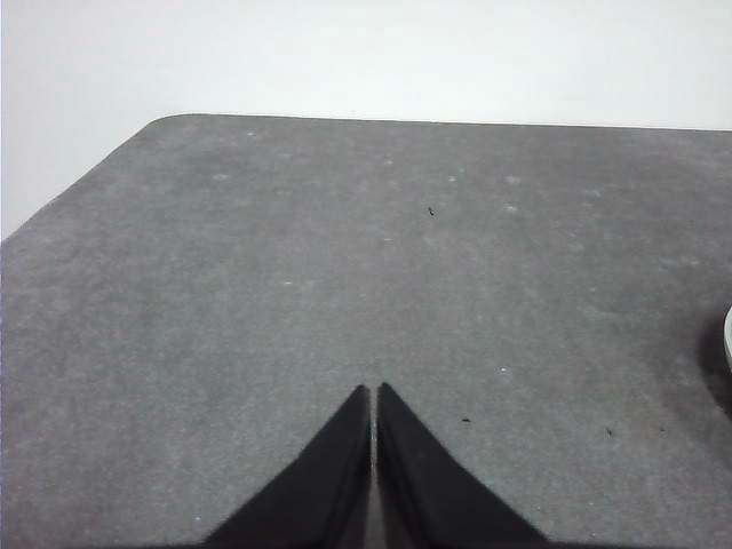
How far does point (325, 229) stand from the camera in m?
0.440

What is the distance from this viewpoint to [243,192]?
19.56 inches

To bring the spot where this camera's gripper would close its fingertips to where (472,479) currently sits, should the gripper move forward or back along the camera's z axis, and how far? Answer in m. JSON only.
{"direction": "back", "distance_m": 0.042}

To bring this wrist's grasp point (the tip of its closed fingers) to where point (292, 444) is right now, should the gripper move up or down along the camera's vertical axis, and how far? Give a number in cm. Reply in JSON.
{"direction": "down", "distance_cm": 5.4}

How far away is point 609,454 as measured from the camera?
256 mm

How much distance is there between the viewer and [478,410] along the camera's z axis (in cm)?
27.8

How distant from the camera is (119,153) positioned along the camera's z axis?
577 mm

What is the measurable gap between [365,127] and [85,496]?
550 millimetres

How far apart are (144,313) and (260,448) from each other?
0.455 ft

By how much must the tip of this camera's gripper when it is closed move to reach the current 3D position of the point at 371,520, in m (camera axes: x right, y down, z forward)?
(-0.002, 0.076, 0.102)

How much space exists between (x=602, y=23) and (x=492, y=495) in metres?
0.696

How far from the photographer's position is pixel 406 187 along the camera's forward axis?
1.704 feet

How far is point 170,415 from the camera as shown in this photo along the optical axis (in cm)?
26.8

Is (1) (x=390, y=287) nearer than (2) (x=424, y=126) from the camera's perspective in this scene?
Yes

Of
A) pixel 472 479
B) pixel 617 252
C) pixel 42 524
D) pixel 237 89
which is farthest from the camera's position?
pixel 237 89

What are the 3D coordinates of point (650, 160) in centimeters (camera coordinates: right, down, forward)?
(31.6, -13.2, 60.0)

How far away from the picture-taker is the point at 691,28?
63.1cm

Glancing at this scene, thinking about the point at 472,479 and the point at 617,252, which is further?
the point at 617,252

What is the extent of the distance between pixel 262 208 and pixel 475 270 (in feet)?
0.660

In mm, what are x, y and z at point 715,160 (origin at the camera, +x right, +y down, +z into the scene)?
(396, -133, 606)

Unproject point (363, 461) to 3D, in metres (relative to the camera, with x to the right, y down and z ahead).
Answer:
(-0.002, 0.036, 0.101)

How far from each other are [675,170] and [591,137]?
11.8 centimetres

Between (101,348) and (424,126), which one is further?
(424,126)

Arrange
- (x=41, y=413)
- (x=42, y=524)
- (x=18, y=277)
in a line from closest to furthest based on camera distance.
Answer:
(x=42, y=524)
(x=41, y=413)
(x=18, y=277)

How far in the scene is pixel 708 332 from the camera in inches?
13.36

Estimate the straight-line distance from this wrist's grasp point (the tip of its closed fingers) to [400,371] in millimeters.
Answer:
180

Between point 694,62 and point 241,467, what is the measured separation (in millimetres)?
714
